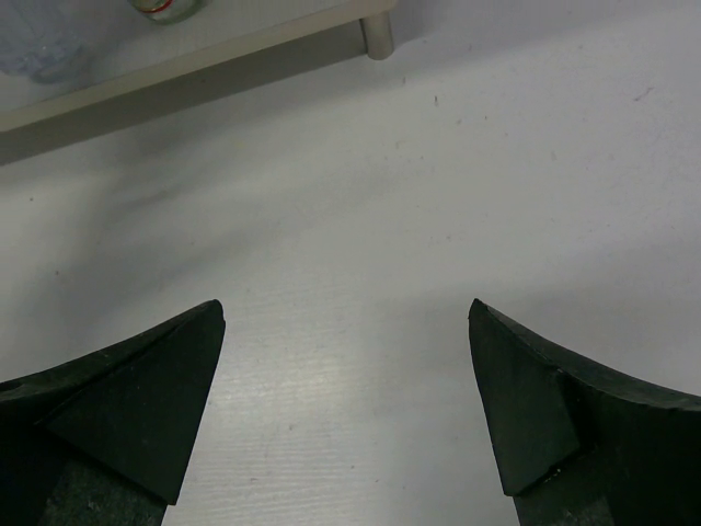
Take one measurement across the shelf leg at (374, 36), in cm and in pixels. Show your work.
Actual size ≈ 2.3 cm
Opposite edges: (364, 39), (391, 33)
Size in pixels = sqrt((391 - 364)^2 + (39 - 33)^2) = 28 px
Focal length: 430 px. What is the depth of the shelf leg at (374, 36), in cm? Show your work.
Distance = focal length * actual size / size in pixels = 430 * 2.3 / 28 = 35.3 cm
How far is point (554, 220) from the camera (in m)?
0.285
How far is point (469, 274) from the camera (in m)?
0.282
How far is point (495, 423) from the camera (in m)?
0.118
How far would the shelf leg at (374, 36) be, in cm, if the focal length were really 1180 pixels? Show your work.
Distance = focal length * actual size / size in pixels = 1180 * 2.3 / 28 = 96.9 cm
